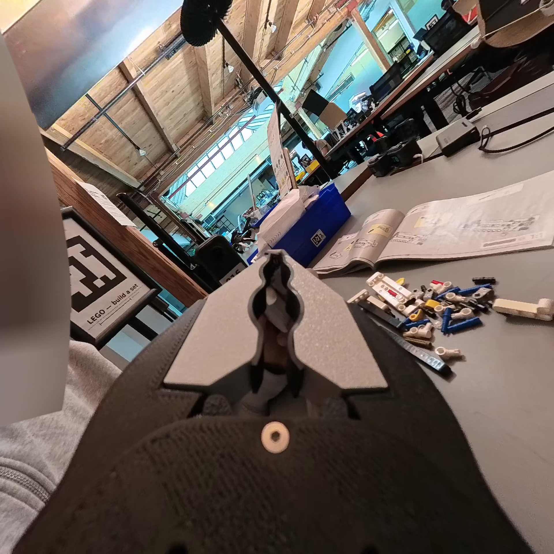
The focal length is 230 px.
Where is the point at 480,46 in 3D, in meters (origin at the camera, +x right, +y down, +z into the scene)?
(1.196, -1.350, 1.363)

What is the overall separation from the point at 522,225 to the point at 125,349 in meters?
4.51

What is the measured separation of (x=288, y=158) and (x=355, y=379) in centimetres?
124.8

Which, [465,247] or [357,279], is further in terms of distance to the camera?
[357,279]

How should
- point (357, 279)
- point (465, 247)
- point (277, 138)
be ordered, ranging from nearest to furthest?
point (465, 247)
point (357, 279)
point (277, 138)

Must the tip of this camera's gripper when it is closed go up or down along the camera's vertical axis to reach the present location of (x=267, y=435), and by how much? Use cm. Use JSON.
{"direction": "down", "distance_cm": 4.9}

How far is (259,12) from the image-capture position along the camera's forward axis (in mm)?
3787

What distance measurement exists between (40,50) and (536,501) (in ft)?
9.69

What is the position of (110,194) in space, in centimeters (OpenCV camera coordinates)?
(-342.7, -170.0, 478.0)

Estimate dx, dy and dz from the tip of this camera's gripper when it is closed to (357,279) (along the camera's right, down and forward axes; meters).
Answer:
(0.134, 0.019, 0.235)

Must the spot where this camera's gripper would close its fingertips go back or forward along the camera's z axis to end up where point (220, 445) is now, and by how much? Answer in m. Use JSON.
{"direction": "back", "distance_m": 0.104}

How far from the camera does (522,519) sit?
0.11 meters

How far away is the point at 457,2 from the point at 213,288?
14.505 feet

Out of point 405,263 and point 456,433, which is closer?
point 456,433

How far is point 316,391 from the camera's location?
70 mm

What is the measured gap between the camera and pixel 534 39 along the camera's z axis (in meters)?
1.14

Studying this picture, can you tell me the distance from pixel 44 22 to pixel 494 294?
2923mm

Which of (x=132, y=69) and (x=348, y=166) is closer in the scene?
(x=132, y=69)

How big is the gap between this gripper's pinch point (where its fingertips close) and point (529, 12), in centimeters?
38.4

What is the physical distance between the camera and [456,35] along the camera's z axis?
276.7cm

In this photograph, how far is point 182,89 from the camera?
4274 mm

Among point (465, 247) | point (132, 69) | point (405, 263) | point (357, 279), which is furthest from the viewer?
point (132, 69)

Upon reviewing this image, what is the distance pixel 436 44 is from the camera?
2.92 meters

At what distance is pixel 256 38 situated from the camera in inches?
166.06

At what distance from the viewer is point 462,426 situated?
0.508 feet

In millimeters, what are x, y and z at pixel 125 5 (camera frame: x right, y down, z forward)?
(-1138, -2044, 1751)

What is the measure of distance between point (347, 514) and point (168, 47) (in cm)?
425.4
